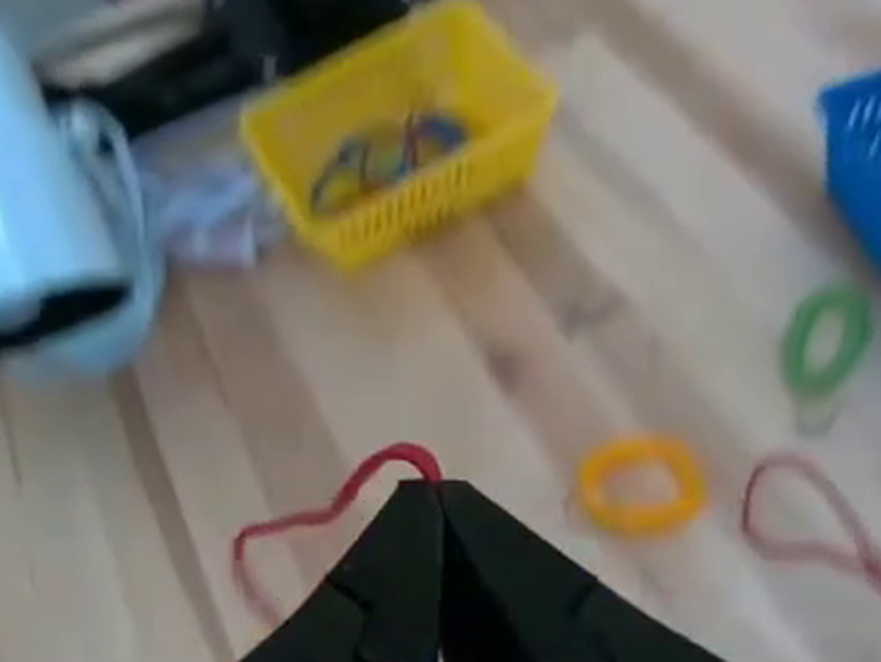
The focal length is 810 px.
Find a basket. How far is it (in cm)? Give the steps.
Location: (439, 63)
Endpoints: (358, 43), (455, 215)
Apparent size = √((455 − 358)² + (215 − 43)²) = 197 px
Actual size ≈ 12.0 cm
Depth = focal length × actual size ÷ apparent size = 810 × 12.0 ÷ 197 = 49.3 cm
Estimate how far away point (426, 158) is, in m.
0.485
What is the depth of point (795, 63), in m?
0.461
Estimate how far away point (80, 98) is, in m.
0.510
